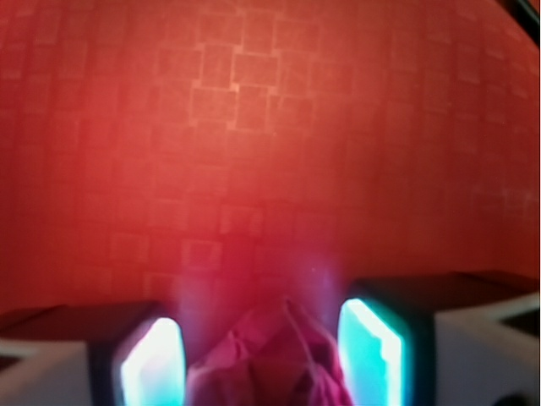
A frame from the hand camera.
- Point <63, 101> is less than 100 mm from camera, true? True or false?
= True
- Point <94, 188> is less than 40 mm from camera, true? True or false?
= False
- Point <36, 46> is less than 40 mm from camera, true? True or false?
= False
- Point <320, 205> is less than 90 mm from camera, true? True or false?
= True
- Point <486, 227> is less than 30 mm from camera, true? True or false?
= False
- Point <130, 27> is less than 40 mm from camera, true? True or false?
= False
